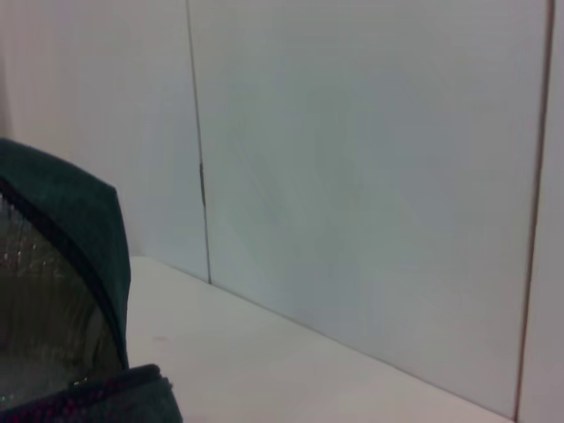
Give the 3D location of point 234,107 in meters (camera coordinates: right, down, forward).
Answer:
(-0.051, -0.102, 0.518)

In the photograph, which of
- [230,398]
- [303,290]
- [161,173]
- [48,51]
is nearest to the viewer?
[230,398]

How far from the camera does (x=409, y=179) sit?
15.34 inches

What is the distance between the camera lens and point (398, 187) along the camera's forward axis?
0.40 m

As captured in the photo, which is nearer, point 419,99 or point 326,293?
point 419,99

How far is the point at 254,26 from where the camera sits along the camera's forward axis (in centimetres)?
46.7

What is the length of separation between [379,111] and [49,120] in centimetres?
66.1

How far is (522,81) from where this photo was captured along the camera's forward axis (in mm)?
319

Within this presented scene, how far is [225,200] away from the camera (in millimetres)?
569

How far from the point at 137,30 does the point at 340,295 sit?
1.271 ft

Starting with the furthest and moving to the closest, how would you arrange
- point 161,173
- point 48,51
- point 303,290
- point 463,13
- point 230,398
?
point 48,51 > point 161,173 > point 303,290 > point 230,398 > point 463,13

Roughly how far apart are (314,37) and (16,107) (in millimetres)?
725

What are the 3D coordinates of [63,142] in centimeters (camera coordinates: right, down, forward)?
(-36.1, -11.4, 86.4)

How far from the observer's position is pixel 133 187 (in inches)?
28.44

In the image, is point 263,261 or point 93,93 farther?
point 93,93

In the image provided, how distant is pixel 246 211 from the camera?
21.52 inches

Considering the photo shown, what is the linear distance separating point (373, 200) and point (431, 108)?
0.09m

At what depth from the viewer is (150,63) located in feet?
2.03

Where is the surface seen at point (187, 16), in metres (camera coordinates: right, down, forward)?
(-0.101, -0.199, 0.542)

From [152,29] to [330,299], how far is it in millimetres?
359

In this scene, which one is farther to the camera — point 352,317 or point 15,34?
point 15,34

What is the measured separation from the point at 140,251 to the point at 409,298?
1.477ft

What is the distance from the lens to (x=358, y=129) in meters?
0.41
